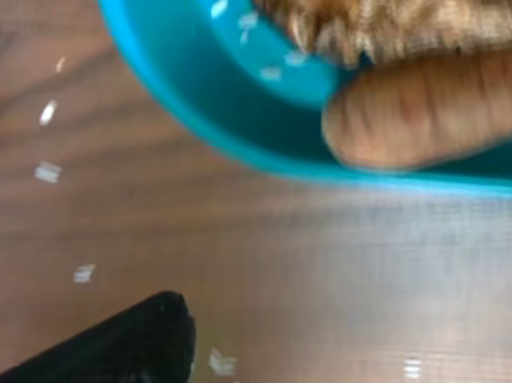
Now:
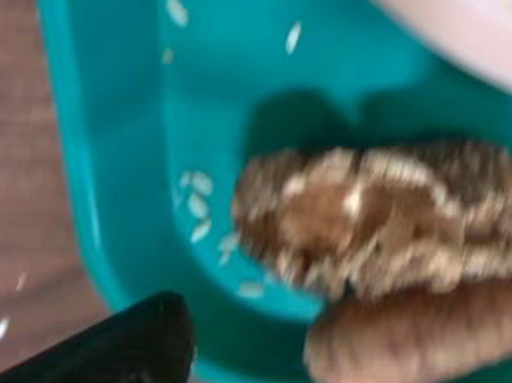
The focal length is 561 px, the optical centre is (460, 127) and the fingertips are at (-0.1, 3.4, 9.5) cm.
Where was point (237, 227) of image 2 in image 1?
out of view
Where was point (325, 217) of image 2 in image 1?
out of view
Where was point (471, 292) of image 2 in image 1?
[484, 56]
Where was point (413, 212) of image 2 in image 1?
out of view
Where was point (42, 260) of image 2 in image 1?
[77, 41]
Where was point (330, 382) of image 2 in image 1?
[345, 145]
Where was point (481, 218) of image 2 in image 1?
out of view
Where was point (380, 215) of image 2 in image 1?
out of view
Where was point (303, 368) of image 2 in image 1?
[323, 144]
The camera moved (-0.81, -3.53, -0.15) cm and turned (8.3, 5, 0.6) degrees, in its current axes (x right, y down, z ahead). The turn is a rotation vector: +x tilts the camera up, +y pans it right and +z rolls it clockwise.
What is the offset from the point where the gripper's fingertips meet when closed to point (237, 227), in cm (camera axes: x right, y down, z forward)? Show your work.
In image 1: out of view, so can't triangulate
Estimated depth ≈ 12.4 cm
Right of the camera = (x - centre x) · depth / focal length = (237 - 460) · 12.4 / 561 = -4.9 cm
Down from the camera = (y - centre y) · depth / focal length = (227 - 127) · 12.4 / 561 = 2.2 cm
From the fingertips = (right, down, depth) - fingertips = (-4.9, 2.2, 12.4) - (-0.1, 3.4, 9.5) = (-4.8, -1.2, 2.9) cm
Between the fingers? no
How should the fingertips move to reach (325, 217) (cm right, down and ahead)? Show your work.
In image 1: out of view, so can't triangulate
Estimated depth ≈ 12.3 cm
Right of the camera = (x - centre x) · depth / focal length = (325 - 460) · 12.3 / 561 = -3.0 cm
Down from the camera = (y - centre y) · depth / focal length = (217 - 127) · 12.3 / 561 = 2.0 cm
From the fingertips = (right, down, depth) - fingertips = (-3.0, 2.0, 12.3) - (-0.1, 3.4, 9.5) = (-2.9, -1.4, 2.8) cm
Between the fingers? no
